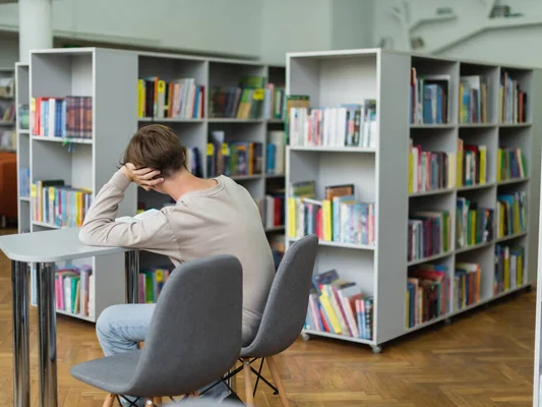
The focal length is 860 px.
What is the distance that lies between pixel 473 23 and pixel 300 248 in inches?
292

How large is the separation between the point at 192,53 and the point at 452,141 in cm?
543

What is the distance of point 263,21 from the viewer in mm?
11157

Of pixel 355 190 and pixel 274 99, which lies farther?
pixel 274 99

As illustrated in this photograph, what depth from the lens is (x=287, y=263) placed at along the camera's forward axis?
3.06m

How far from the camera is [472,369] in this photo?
4.82 metres

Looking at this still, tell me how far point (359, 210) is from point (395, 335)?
0.82 meters

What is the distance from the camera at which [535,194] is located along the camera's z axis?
23.9 ft

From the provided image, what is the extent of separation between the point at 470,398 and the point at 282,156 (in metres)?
3.31

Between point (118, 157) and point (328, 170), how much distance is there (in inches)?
54.4

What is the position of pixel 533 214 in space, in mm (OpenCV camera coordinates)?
(2216, 90, 7233)

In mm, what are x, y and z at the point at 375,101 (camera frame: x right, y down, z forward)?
(619, -604, 5068)

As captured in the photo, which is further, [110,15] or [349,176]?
[110,15]

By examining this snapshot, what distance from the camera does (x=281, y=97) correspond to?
7324mm

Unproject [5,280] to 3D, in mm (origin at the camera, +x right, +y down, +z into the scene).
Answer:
(-2229, 645, 7212)

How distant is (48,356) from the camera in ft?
10.4

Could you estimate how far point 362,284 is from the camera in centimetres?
549

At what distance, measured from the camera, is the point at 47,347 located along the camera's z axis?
3.16 meters

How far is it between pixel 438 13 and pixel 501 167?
3.98m

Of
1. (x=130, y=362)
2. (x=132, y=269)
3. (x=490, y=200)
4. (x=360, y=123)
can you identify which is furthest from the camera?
(x=490, y=200)

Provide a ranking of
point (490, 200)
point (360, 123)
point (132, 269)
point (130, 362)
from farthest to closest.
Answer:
1. point (490, 200)
2. point (360, 123)
3. point (132, 269)
4. point (130, 362)

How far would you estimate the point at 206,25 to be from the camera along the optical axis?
1068 centimetres
